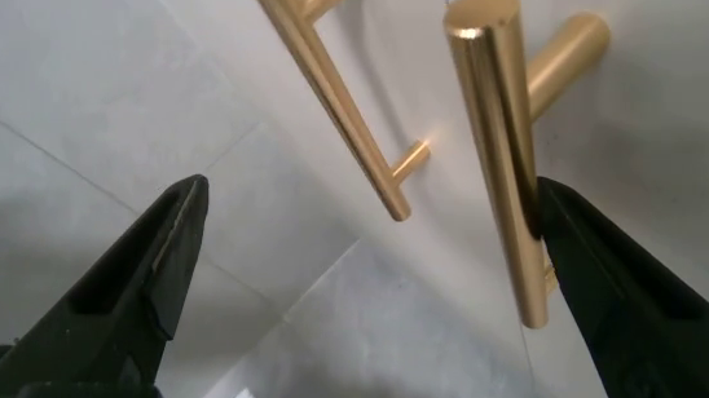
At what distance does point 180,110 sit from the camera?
1.823 feet

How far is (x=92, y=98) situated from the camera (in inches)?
19.36

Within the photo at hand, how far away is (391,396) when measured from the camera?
2.607ft

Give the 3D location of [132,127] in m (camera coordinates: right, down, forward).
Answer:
(-0.289, -0.093, 0.537)

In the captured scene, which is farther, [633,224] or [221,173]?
[221,173]

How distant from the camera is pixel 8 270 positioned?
0.56m

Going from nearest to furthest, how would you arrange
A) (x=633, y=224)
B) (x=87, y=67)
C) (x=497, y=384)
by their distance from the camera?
(x=633, y=224) → (x=87, y=67) → (x=497, y=384)

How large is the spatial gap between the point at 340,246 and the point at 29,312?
534 millimetres

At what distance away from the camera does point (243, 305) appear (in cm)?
83.1

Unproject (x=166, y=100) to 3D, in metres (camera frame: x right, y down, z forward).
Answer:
(-0.245, -0.129, 0.538)

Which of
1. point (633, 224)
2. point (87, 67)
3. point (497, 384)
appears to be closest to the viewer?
point (633, 224)

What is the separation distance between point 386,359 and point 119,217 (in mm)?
545

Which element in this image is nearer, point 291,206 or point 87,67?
point 87,67

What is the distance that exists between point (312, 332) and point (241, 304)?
19.7cm

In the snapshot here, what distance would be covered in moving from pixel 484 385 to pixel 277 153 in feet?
1.68

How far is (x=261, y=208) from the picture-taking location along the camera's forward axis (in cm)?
71.2

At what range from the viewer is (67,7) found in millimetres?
435

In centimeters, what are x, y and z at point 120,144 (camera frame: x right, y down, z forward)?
(-30.7, -7.2, 54.0)

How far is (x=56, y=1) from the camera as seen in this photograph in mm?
428

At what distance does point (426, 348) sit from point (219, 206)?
1.492 feet

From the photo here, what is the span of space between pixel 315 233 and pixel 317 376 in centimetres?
33.1

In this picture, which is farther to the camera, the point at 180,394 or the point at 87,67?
the point at 180,394

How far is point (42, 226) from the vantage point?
547 millimetres
